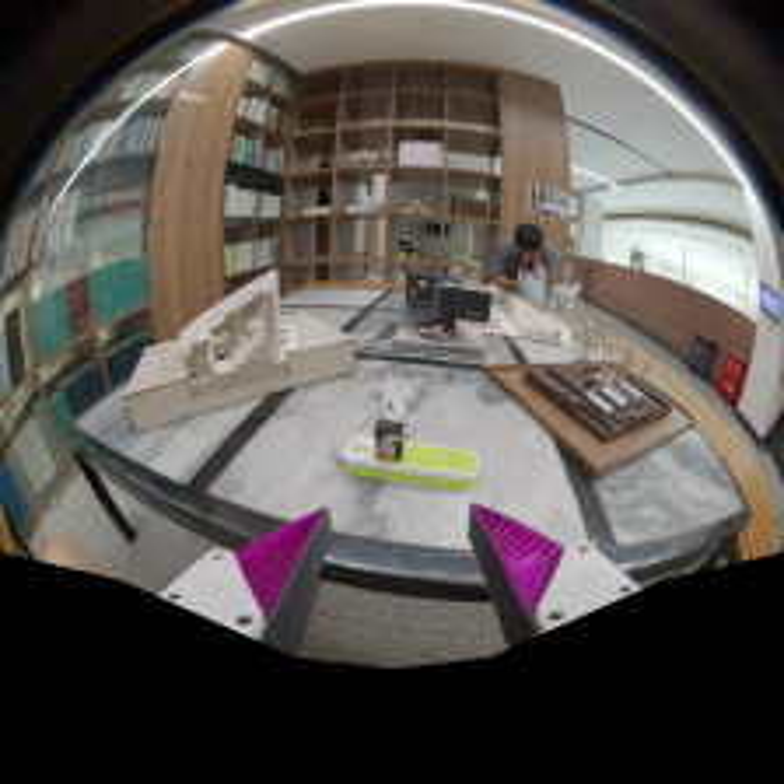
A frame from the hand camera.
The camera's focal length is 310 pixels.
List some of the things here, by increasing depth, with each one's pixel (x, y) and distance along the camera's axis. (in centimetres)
1. green power strip: [421, 463], 42.3 cm
2. brown wooden board: [596, 456], 46.5 cm
3. brown architectural model: [610, 400], 58.0 cm
4. white architectural model: [243, 348], 60.5 cm
5. white cable: [393, 390], 60.7 cm

